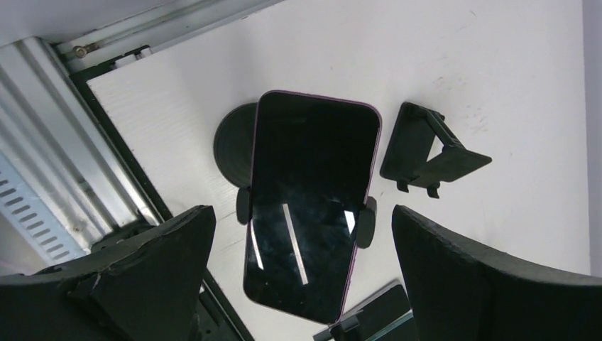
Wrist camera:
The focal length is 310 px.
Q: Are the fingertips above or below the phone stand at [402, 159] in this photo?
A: below
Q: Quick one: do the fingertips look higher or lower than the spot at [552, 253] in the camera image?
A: higher
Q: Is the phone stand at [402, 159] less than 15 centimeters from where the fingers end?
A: no
